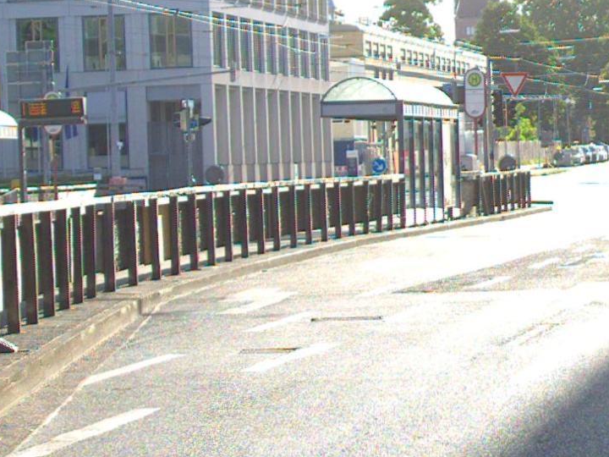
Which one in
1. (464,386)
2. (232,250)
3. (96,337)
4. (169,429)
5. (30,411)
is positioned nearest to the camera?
(169,429)

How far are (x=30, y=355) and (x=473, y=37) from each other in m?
47.8

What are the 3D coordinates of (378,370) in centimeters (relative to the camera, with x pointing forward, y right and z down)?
(1946, 50, 94)

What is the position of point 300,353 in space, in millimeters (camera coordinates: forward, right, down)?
(21347, -26, 911)

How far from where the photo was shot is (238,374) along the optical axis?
19600mm

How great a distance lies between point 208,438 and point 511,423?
5.62ft

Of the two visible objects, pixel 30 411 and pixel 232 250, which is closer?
pixel 30 411

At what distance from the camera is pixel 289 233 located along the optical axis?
4290cm

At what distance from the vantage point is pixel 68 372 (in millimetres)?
19526

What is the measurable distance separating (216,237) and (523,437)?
22302 millimetres

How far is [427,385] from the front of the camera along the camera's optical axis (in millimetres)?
18389

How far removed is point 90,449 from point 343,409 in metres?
2.30

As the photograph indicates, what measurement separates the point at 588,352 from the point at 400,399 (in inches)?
144

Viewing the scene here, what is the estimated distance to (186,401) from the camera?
1757 centimetres

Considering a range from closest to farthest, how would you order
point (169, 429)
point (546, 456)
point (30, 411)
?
1. point (546, 456)
2. point (169, 429)
3. point (30, 411)

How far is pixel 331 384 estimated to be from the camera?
60.9 ft

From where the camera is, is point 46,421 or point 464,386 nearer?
point 46,421

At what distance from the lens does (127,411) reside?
17015 millimetres

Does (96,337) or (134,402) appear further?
(96,337)

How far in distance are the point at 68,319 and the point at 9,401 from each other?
7393 mm

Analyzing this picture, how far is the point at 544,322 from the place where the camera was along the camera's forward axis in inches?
960

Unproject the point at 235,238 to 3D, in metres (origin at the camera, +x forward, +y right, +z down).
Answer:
(38.64, -0.92, 0.13)

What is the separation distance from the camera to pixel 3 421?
53.1 ft
